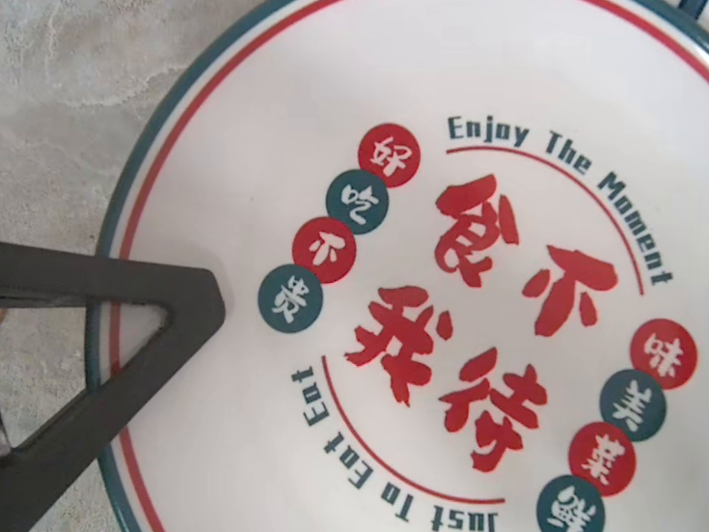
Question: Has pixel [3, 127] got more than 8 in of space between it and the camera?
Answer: Yes.

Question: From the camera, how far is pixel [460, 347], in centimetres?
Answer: Around 19.8 cm.

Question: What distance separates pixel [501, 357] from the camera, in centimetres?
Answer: Around 19.5 cm.

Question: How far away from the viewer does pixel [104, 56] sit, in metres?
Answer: Around 0.306 m.

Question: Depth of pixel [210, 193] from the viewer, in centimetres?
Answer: Around 21.3 cm.

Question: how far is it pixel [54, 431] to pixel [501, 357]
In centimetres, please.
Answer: Around 12.1 cm.

